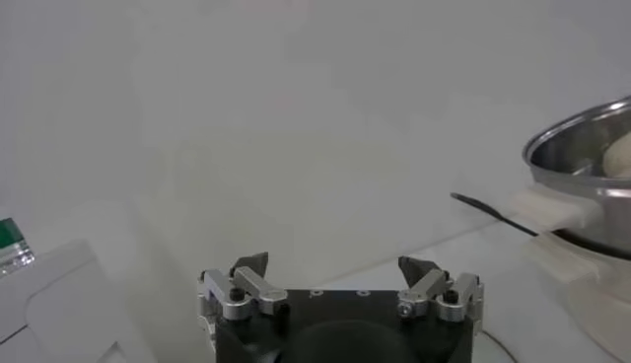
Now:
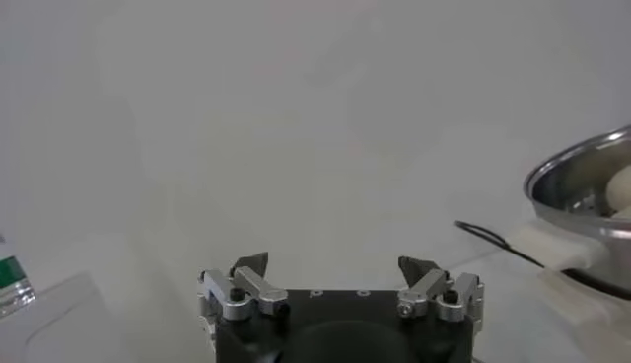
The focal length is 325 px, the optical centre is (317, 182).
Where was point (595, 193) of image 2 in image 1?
[593, 163]
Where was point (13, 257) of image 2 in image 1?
[10, 219]
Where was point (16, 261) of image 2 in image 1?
[13, 223]
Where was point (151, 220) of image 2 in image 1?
[148, 188]
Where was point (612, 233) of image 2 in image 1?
[609, 193]
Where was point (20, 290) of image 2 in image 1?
[19, 251]
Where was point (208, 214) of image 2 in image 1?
[206, 183]
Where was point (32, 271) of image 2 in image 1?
[29, 237]
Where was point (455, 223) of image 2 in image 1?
[452, 195]
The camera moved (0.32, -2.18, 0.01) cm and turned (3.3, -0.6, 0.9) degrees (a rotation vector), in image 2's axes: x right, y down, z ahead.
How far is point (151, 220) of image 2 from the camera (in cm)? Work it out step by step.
In image 1: (148, 188)
Lens distortion: small
Without the rotation = (148, 188) rotated by (-3.3, 0.6, -0.9) degrees = (152, 209)
Shift in y = 209 − 220 = -11 px
Pixels from centre = 209 − 182 = 27 px
Depth = (focal length × move down − pixels from centre × move ahead) / shift = (325 × (-2.18) − 27 × 0.01) / (-11) = (-708.5 − 0.27) / (-11) = -708.77 / (-11) = 64.4 cm
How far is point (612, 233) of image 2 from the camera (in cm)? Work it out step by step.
In image 1: (609, 193)
Lens distortion: small
Without the rotation = (609, 193) rotated by (-3.3, 0.6, -0.9) degrees = (616, 207)
Shift in y = 207 − 233 = -26 px
Pixels from centre = 207 − 182 = 25 px
Depth = (focal length × move down − pixels from centre × move ahead) / shift = (325 × (-2.18) − 25 × 0.01) / (-26) = (-708.5 − 0.25) / (-26) = -708.75 / (-26) = 27.3 cm
